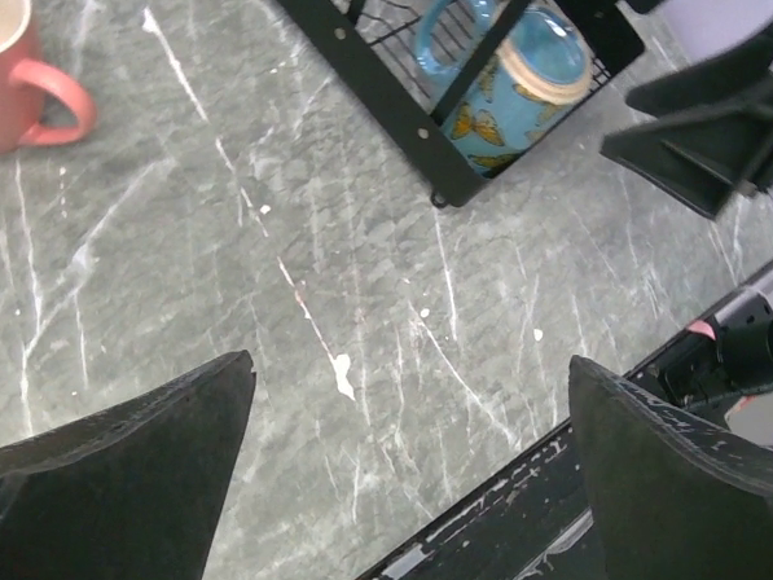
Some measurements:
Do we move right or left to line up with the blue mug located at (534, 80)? right
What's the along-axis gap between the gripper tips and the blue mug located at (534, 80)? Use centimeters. 26.1 cm
